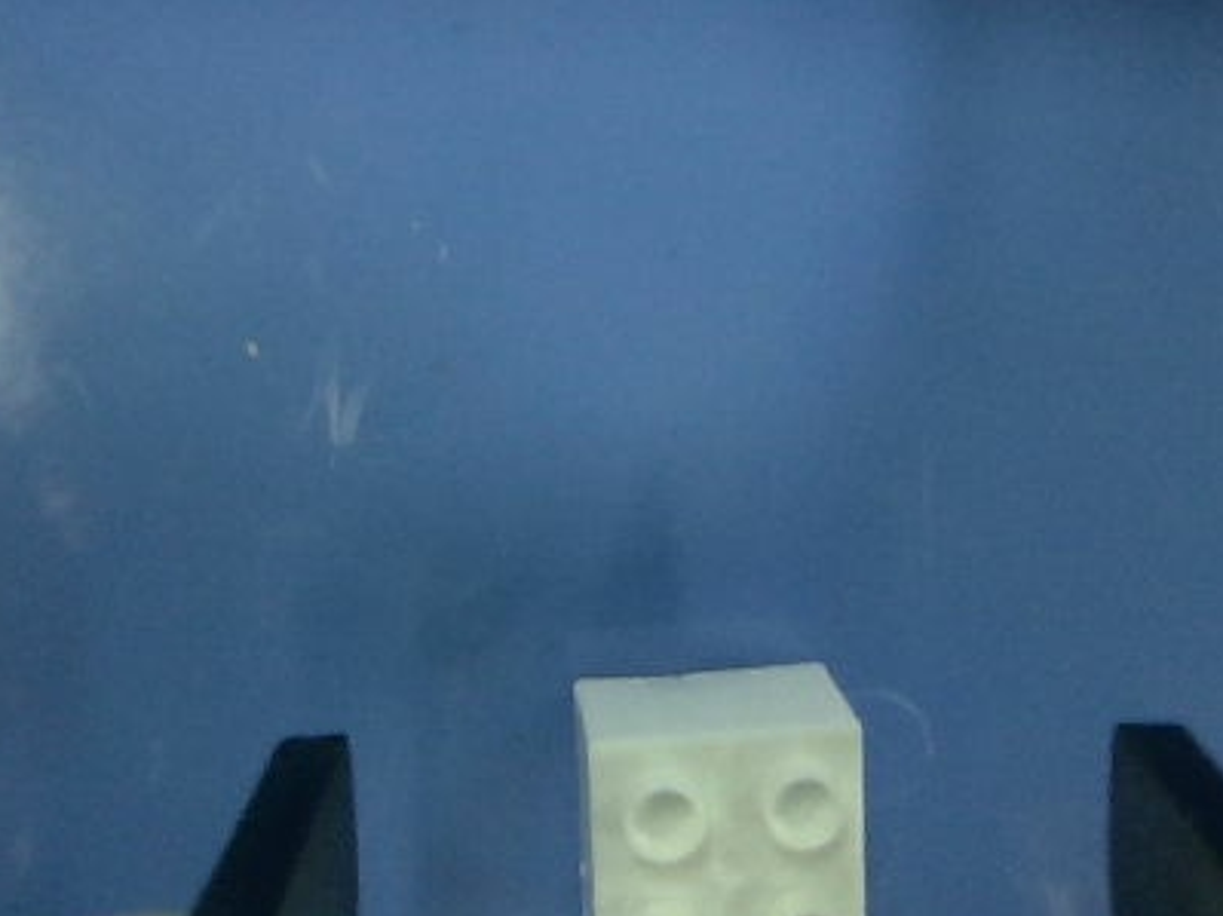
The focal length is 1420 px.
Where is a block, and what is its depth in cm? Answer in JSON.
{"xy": [721, 776], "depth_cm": 16.3}
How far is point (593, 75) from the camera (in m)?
0.174
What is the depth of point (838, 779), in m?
0.164
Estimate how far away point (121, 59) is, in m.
0.167
